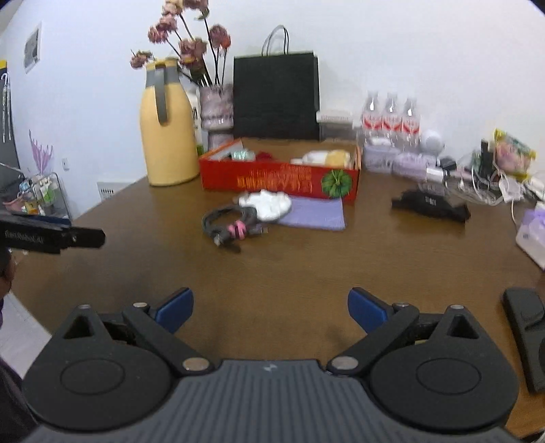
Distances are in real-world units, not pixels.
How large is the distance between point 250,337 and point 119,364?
0.611 ft

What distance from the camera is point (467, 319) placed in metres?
0.07

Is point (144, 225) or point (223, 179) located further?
point (223, 179)

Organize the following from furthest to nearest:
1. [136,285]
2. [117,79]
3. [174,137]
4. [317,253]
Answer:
[117,79] → [174,137] → [317,253] → [136,285]

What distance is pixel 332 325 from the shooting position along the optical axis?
8.96 inches

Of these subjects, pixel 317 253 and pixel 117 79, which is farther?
pixel 117 79

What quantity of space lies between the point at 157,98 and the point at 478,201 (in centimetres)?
77.9

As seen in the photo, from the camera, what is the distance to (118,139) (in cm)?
100.5

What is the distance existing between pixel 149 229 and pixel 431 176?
673mm

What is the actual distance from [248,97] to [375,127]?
15.14 inches

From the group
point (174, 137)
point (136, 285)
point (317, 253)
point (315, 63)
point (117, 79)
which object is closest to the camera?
point (136, 285)

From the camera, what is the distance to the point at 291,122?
670 millimetres

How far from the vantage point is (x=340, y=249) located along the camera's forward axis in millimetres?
335

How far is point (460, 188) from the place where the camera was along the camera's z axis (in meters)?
0.53

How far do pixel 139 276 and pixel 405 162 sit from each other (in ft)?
2.06

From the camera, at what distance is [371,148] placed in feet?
2.05

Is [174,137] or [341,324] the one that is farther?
[174,137]

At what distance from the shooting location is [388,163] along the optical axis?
0.62m

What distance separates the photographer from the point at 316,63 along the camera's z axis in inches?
22.70

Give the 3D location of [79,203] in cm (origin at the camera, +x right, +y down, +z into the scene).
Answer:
(-130.4, -17.3, 134.1)

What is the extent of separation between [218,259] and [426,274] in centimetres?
27.2

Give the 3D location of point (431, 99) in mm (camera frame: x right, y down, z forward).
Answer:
(486, -396, 593)

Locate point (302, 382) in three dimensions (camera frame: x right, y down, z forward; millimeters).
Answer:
(7, 35, 50)
